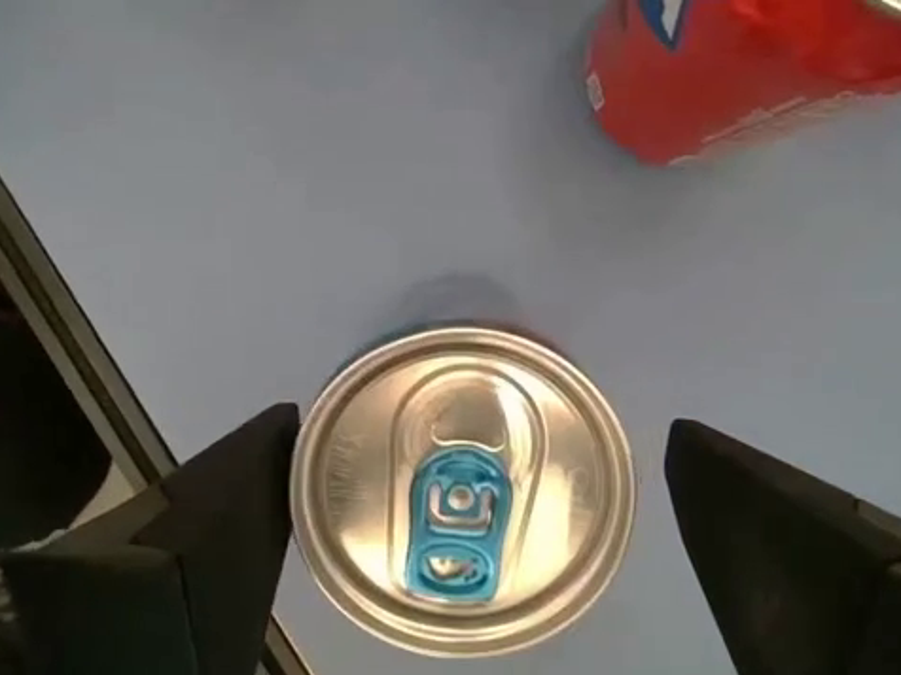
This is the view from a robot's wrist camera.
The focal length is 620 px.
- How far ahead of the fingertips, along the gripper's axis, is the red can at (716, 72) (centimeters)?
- roughly 4.1 centimeters
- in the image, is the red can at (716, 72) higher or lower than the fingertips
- higher
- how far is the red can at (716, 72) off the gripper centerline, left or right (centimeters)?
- right by 4.7 centimeters
